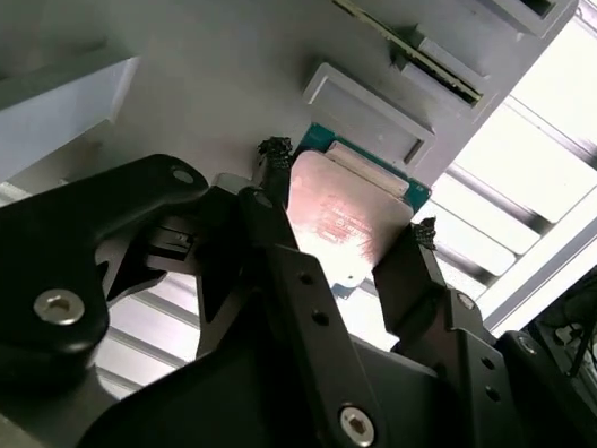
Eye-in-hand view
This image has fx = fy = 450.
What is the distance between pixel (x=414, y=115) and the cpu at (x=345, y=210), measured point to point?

78 mm

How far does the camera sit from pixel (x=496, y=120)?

201 mm

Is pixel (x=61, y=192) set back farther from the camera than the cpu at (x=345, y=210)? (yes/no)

No

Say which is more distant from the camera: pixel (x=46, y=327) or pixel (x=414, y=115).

Pixel (x=414, y=115)

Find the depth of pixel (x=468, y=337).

96 mm

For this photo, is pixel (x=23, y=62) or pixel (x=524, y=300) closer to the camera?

Pixel (x=23, y=62)

